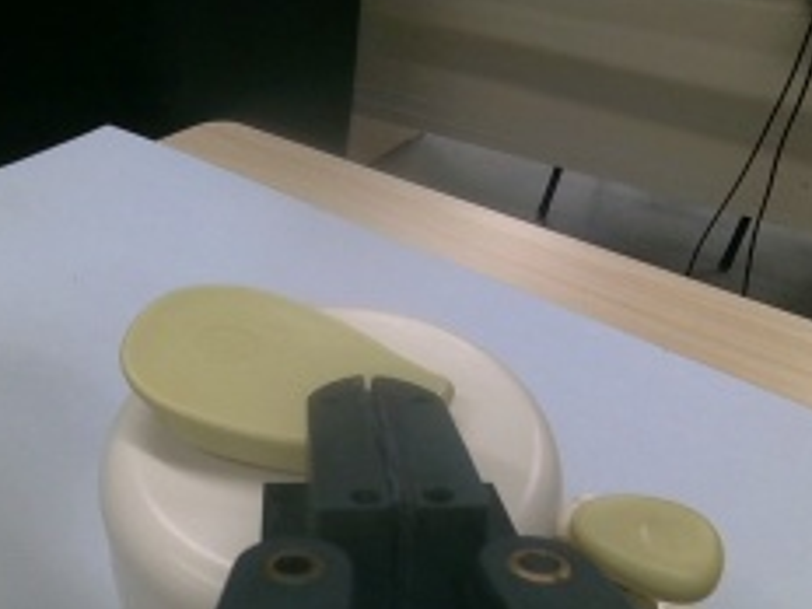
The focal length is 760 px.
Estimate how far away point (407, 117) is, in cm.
157.2
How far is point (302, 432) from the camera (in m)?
0.098
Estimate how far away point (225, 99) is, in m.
1.107
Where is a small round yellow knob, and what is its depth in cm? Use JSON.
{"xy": [649, 544], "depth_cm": 11.2}
